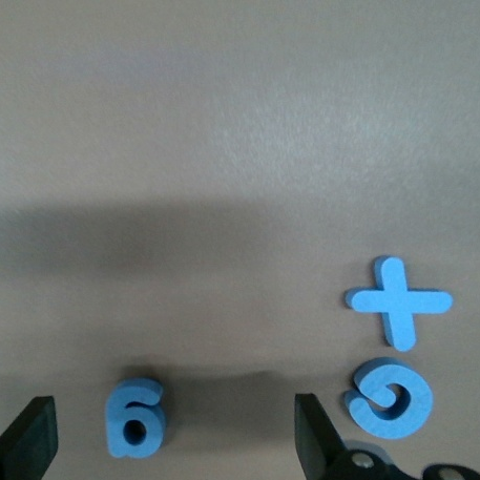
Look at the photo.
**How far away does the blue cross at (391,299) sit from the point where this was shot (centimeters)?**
15.6cm

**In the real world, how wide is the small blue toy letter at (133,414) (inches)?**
1.0in

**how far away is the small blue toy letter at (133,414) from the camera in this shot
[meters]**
0.164m

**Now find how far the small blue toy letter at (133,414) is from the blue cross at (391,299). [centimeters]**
11.1cm

